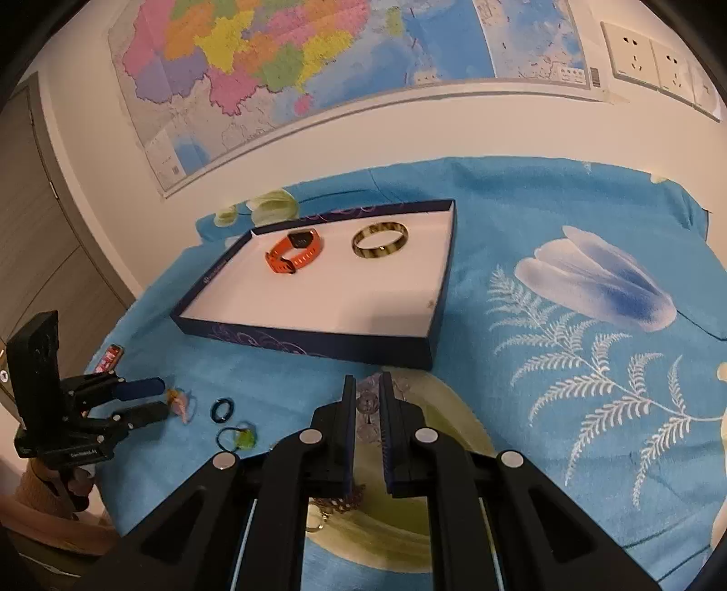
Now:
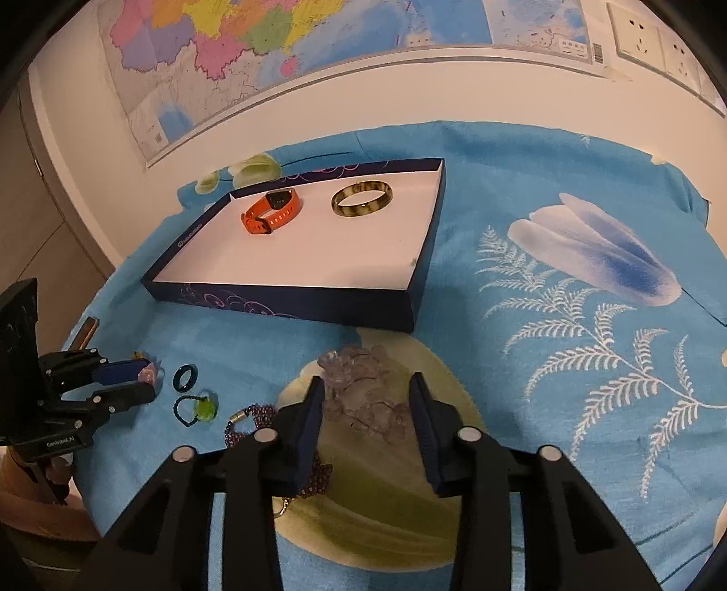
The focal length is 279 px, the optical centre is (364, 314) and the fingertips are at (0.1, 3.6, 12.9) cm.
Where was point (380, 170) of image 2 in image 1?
[395, 211]
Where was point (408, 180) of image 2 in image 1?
[422, 220]
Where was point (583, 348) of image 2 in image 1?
[580, 377]
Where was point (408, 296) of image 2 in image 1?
[427, 340]
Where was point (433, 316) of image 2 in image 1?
[449, 354]
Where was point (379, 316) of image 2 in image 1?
[402, 357]
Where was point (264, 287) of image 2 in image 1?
[296, 330]
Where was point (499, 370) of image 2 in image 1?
[506, 400]
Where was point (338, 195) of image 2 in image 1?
[357, 236]
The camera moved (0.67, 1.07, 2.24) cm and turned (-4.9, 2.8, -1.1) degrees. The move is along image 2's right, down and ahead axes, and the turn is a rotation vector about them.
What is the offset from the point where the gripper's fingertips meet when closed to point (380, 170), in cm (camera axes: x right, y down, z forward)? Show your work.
Match in image 1: (395, 211)
Lens distortion: too large to triangulate
Depth ≈ 26.2 cm
Right of the camera ≈ 1.6 cm
Down from the camera ≈ -15.0 cm
Offset = (right, down, depth) − fingertips = (1.6, -15.0, 26.2) − (0.1, 3.6, 12.9) = (1.5, -18.6, 13.3) cm
Between the fingers? no
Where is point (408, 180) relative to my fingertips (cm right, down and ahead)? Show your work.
Match in image 1: (422, 220)
Lens distortion: too large to triangulate
Depth ≈ 25.7 cm
Right of the camera ≈ 4.5 cm
Down from the camera ≈ -13.6 cm
Offset = (right, down, depth) − fingertips = (4.5, -13.6, 25.7) − (0.1, 3.6, 12.9) = (4.4, -17.2, 12.8) cm
Between the fingers? no
